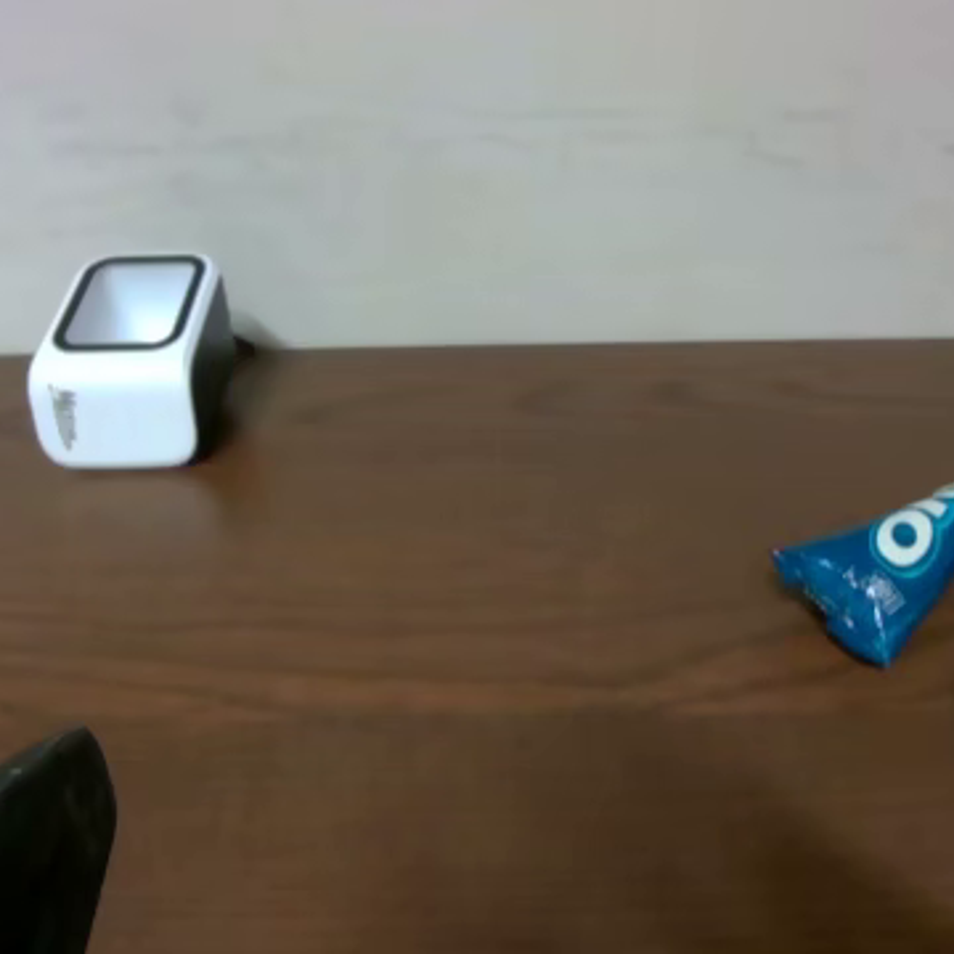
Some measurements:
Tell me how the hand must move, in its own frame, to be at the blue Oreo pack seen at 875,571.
0.139 m right; 0.106 m down; 0.224 m forward
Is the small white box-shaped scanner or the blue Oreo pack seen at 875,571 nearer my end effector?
the blue Oreo pack
